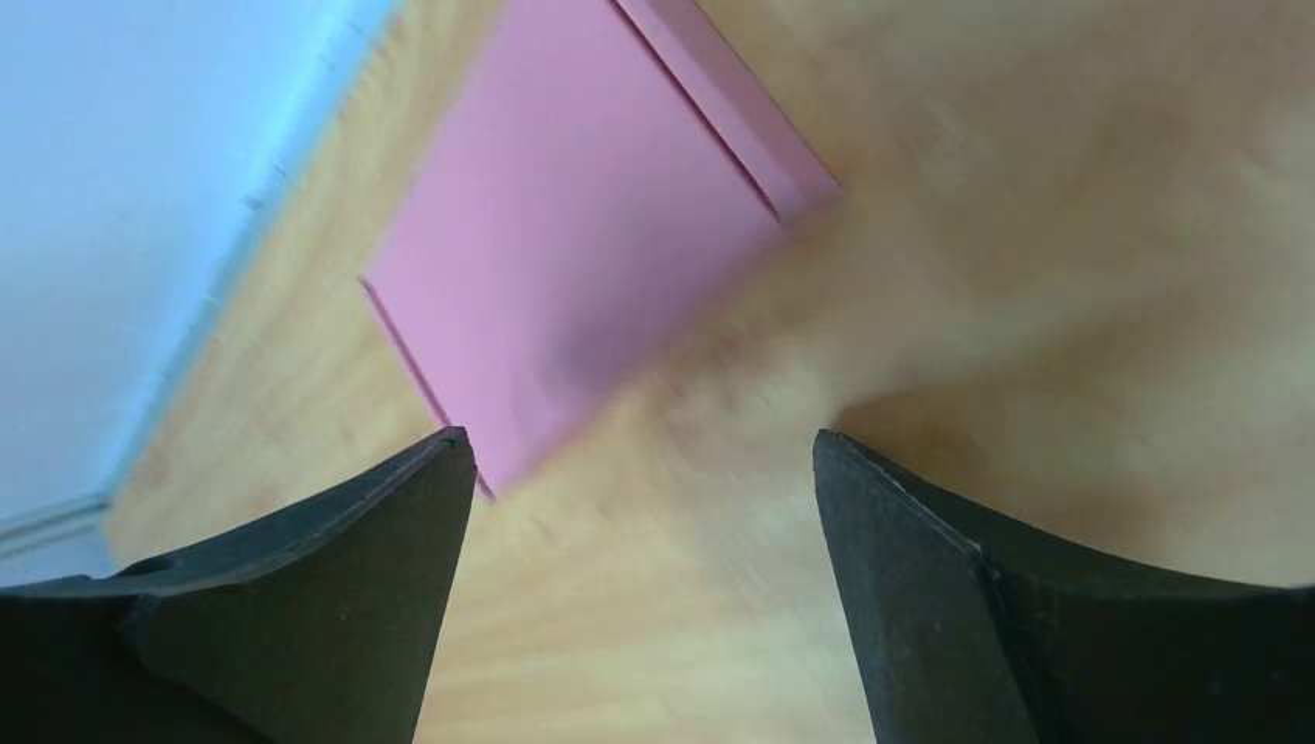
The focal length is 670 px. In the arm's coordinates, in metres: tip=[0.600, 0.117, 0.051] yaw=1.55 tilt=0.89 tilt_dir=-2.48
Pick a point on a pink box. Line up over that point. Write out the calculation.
Pink box: pixel (549, 216)
Where the gripper would land: (699, 416)
Gap right in the picture ≈ -0.033 m
Gap up in the picture ≈ 0.051 m
Picture right, in the arm's axes = (cos(yaw), sin(yaw)) = (cos(1.55), sin(1.55)) = (0.021, 1.000)
Picture up, in the arm's axes = (-sin(yaw), cos(yaw)) = (-1.000, 0.021)
Move = gap right * picture right + gap up * picture up = -0.033 * (0.021, 1.000) + 0.051 * (-1.000, 0.021) = (-0.052, -0.032) m
Goal = tip + move = (0.600, 0.117) + (-0.052, -0.032) = (0.548, 0.085) m
Length of the move = sqrt((-0.052)^2 + (-0.032)^2) = 0.061 m
Lined up already (within 0.02 m)? 0.061 >= 0.02, so no
